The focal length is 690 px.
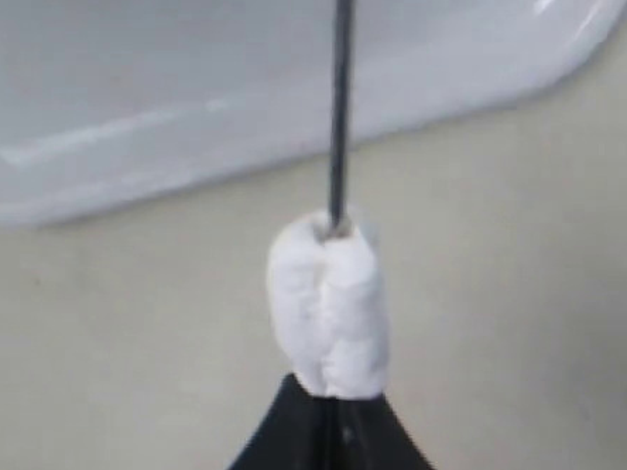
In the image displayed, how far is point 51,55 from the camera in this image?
17.8 cm

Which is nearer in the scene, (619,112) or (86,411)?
(619,112)

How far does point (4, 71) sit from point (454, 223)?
0.127 meters

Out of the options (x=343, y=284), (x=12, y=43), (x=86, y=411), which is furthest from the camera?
(x=86, y=411)

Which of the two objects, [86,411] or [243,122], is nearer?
[243,122]

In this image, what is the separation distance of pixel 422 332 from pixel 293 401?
12.2 cm

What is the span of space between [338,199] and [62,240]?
81 millimetres

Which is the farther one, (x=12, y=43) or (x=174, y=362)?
(x=174, y=362)

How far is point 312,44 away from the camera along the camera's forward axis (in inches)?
6.94

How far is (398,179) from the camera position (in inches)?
7.68

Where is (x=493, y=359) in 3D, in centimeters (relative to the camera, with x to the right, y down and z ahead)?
(5.8, 4.0, 22.4)

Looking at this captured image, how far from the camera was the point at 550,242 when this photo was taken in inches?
8.07

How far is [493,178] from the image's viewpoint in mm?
195

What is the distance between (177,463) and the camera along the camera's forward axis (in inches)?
9.59

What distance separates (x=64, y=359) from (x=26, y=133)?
76mm

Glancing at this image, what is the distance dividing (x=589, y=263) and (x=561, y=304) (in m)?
0.016

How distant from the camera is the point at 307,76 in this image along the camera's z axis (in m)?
0.180

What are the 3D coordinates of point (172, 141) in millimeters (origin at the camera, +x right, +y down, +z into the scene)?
(-38, -25, 189)

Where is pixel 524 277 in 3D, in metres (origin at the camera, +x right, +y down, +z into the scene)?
(0.064, 0.013, 0.210)

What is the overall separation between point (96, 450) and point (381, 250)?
12.2 cm

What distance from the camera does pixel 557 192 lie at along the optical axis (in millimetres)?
198

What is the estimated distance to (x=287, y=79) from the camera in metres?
0.181

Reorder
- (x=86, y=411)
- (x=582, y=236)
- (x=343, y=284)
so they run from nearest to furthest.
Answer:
(x=343, y=284)
(x=582, y=236)
(x=86, y=411)
